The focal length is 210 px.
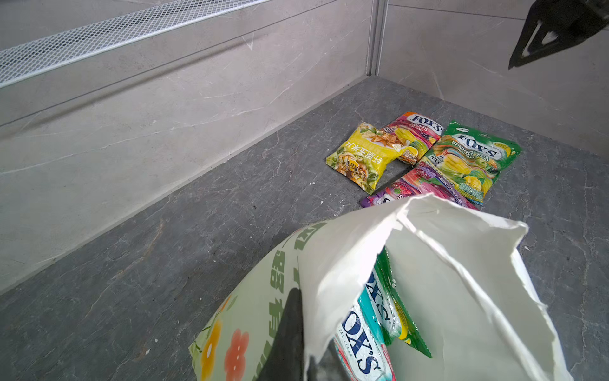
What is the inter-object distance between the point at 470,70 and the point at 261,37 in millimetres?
564

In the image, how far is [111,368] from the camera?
0.990 feet

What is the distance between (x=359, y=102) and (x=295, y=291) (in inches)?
25.56

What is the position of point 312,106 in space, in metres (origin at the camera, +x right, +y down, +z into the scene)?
(0.025, -0.214, 0.668)

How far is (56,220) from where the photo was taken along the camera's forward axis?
41.3 centimetres

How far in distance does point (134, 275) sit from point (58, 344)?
11.9 centimetres

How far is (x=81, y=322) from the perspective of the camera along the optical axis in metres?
0.34

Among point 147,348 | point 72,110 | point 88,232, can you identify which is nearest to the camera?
point 147,348

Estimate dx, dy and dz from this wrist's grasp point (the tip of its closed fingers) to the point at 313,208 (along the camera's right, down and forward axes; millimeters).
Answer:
(20, 3, 338)

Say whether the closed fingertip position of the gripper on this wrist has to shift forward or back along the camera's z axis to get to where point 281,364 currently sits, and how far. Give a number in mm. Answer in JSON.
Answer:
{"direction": "back", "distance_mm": 36}

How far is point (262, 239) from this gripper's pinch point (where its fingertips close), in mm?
322

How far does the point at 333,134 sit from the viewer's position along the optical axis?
574 millimetres

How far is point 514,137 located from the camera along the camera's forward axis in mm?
495

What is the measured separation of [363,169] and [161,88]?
43.0 cm

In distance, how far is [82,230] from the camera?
0.45 m

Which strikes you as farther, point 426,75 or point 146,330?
point 426,75

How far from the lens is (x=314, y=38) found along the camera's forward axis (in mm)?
583

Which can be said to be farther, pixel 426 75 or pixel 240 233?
pixel 426 75

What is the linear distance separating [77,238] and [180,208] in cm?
20.5

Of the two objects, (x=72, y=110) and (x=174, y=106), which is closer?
(x=72, y=110)

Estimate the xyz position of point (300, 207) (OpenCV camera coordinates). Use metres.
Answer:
(-0.007, 0.052, 0.436)

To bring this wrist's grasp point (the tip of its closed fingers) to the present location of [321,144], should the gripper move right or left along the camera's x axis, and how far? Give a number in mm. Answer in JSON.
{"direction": "right", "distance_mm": 45}

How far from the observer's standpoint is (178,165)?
1.678 ft

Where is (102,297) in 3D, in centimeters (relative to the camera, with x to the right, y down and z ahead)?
(-34.5, 18.8, 36.5)

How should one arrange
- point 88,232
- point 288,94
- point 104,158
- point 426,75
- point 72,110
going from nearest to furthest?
point 72,110 → point 104,158 → point 88,232 → point 288,94 → point 426,75

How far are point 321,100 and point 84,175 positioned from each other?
0.60m

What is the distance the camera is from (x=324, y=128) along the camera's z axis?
1.939ft
